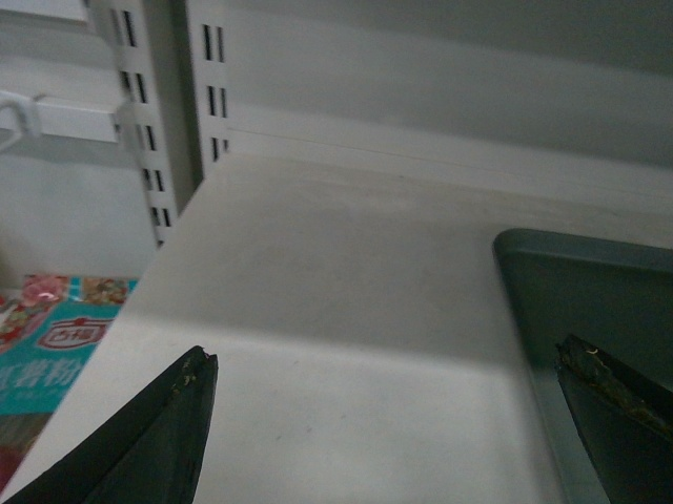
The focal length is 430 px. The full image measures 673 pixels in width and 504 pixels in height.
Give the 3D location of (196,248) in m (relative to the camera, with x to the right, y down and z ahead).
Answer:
(-0.107, -0.008, 0.310)

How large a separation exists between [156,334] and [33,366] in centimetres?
29.6

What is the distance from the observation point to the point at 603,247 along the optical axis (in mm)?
344

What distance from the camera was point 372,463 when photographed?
205mm

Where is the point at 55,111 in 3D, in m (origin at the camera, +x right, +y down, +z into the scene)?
(-0.256, -0.132, 0.378)

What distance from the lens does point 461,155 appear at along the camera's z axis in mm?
401

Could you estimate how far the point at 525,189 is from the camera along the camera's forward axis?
1.365 ft

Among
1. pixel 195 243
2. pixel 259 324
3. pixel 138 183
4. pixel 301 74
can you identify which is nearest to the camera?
pixel 259 324

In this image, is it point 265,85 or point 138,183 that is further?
point 138,183

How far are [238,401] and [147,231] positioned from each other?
13.31 inches

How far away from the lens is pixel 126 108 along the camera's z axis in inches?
15.51

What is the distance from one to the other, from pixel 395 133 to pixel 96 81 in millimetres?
273

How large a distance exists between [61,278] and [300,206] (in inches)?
14.70

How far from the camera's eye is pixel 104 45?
36.1 cm

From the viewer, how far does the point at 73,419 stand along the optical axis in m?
0.208

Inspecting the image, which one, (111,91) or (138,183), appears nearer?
(111,91)

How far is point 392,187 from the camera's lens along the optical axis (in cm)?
40.3

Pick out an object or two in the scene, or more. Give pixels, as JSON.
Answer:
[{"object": "tray", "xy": [589, 284]}]
